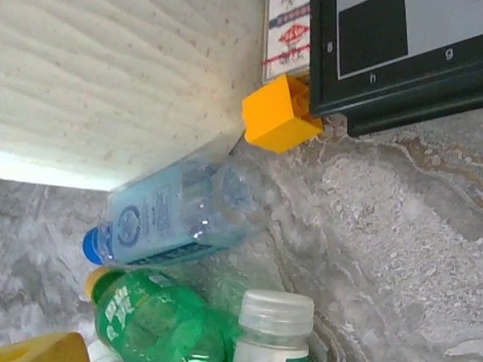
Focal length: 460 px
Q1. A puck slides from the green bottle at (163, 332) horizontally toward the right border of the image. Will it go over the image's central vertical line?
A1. Yes.

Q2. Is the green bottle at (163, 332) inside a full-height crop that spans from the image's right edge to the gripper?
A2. No.

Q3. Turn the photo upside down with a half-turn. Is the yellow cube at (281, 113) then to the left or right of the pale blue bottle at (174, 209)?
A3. Left.

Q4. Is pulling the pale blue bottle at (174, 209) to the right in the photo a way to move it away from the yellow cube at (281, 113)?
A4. No.

